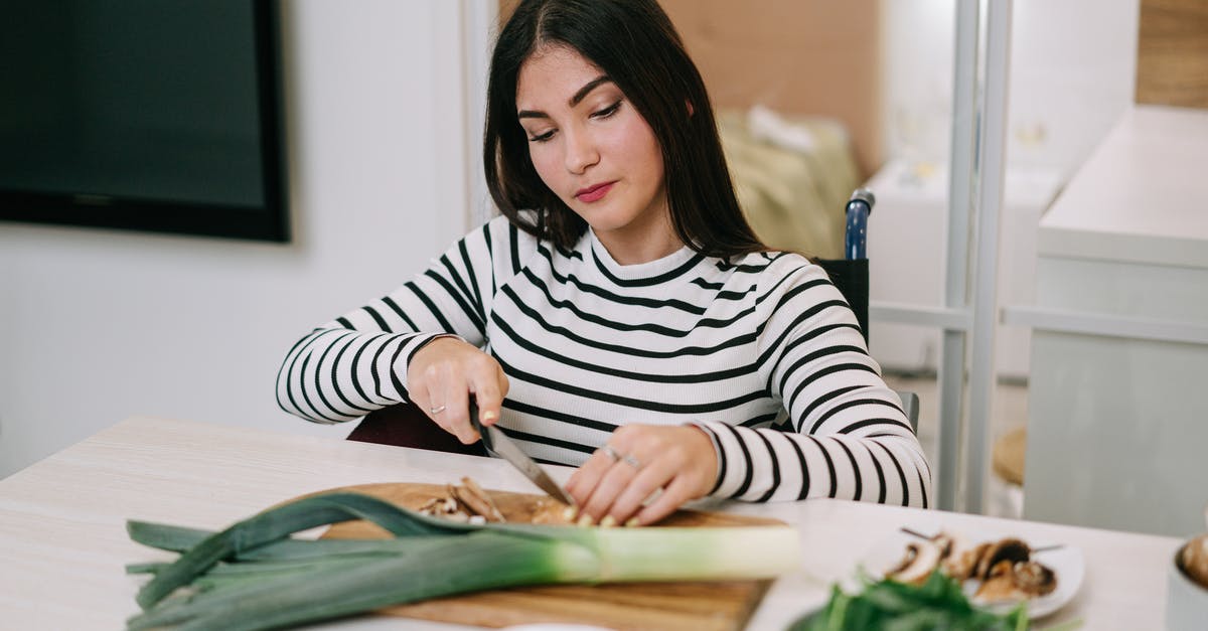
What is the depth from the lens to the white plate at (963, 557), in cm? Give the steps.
Edge pixels: (866, 554), (1083, 587)
Physical span parallel to the image plane ≈ 16.8 cm
Span in the image = √((1083 − 866)² + (587 − 554)²) = 219 px
Focal length ≈ 1260 px
Depth = focal length × physical span / span in the image = 1260 × 16.8 / 219 = 96.7 cm
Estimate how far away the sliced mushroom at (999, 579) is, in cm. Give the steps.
Edge pixels: (974, 597), (1025, 597)
Physical span parallel to the image plane ≈ 3.7 cm
Span in the image = 1025 − 974 = 51 px
Depth = focal length × physical span / span in the image = 1260 × 3.7 / 51 = 91.4 cm
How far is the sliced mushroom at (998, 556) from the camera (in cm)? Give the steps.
Edge pixels: (974, 574), (1032, 549)
Physical span parallel to the image plane ≈ 4.8 cm
Span in the image = √((1032 − 974)² + (574 − 549)²) = 63 px
Depth = focal length × physical span / span in the image = 1260 × 4.8 / 63 = 96.0 cm
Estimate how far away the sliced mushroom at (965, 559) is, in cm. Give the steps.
Edge pixels: (945, 573), (992, 543)
Physical span parallel to the image plane ≈ 4.2 cm
Span in the image = √((992 − 945)² + (573 − 543)²) = 56 px
Depth = focal length × physical span / span in the image = 1260 × 4.2 / 56 = 94.5 cm
